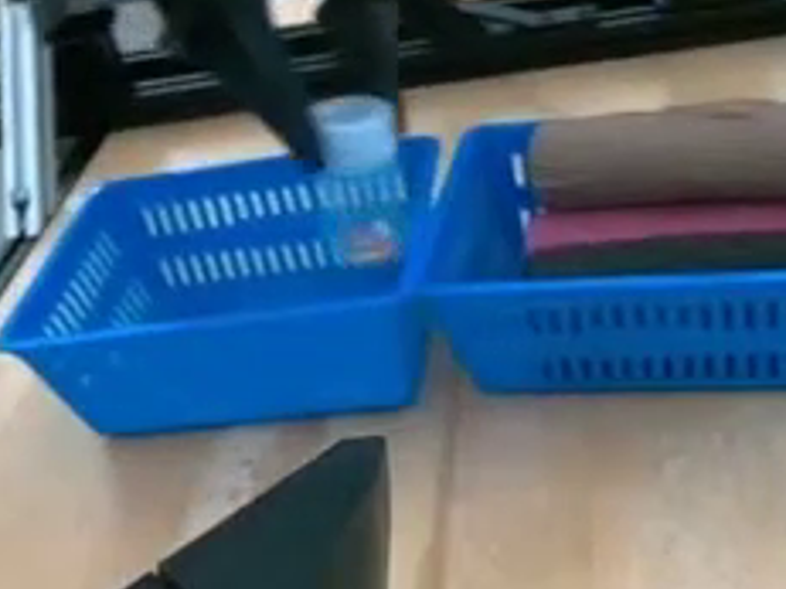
Prompt: If we keep only the pixel columns to the right of the brown roll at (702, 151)'s center, is the small white bottle at (355, 117)'s center kept?
Options: yes | no
Response: no

Prompt: Taking error as where the robot ended minus where it should be, in image x increasing rightward: if it should be at the brown roll but ended at the small white bottle at (355, 117), is the error negative or positive?
Options: positive | negative
Response: negative

